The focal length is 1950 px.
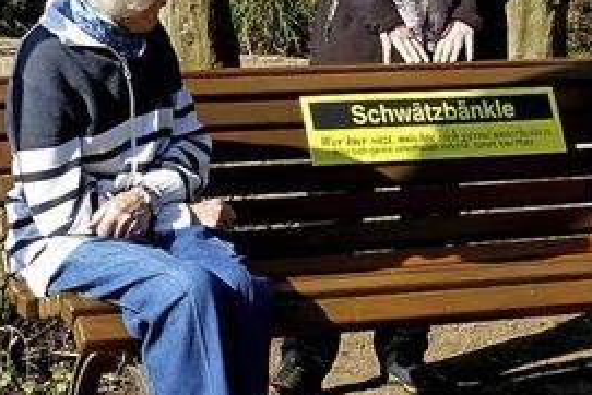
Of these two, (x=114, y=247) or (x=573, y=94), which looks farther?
(x=573, y=94)

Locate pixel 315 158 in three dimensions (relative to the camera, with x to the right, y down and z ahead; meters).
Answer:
(0.05, -0.11, 5.29)

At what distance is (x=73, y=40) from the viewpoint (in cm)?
437

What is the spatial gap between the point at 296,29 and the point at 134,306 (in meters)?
13.1

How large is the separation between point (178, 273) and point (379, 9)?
1.55 metres

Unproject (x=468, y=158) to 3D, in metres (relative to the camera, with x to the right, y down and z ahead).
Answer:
(0.48, -0.11, 5.45)

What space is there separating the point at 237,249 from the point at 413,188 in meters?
0.83

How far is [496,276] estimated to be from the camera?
455 centimetres

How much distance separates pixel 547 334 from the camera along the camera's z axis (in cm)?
625

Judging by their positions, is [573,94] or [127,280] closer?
[127,280]

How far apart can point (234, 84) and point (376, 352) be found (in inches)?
39.3

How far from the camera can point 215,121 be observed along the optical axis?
5204mm

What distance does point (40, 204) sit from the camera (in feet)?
14.4

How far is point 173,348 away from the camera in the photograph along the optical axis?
4.07m

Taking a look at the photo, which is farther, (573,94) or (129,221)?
(573,94)

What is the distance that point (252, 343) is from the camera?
4165 mm

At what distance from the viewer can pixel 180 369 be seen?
4.06 meters

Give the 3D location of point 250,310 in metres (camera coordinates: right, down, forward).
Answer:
(-0.10, 0.24, 4.18)

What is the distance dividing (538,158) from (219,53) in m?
2.52

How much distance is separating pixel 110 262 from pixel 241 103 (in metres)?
1.12

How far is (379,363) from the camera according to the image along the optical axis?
582cm
